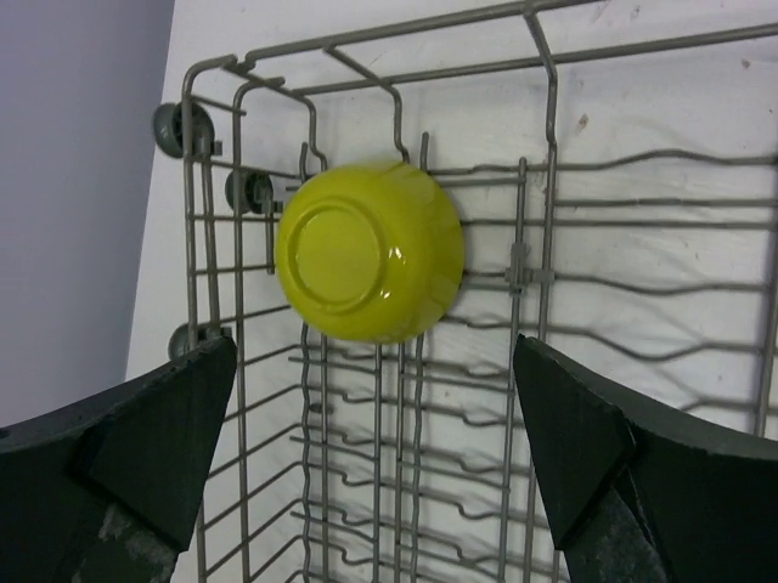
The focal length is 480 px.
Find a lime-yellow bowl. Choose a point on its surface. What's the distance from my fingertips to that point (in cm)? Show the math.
Where the fingertips would meet: pixel (370, 373), depth ≈ 14.8 cm
Lime-yellow bowl: pixel (371, 243), depth ≈ 23.2 cm
Forward = object depth - fingertip depth = 23.2 - 14.8 = 8.4 cm
Right of the fingertips ≈ -0.4 cm
Down from the fingertips ≈ -5.0 cm
Distance = sqrt(forward^2 + right^2 + down^2) = sqrt(8.4^2 + (-0.4)^2 + (-5.0)^2) = 9.8 cm
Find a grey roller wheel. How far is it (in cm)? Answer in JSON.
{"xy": [165, 122], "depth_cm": 23.8}
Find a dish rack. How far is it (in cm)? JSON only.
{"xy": [377, 464], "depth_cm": 30.8}
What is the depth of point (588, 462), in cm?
9.5
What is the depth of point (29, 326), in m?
0.371
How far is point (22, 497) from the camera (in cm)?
6.6
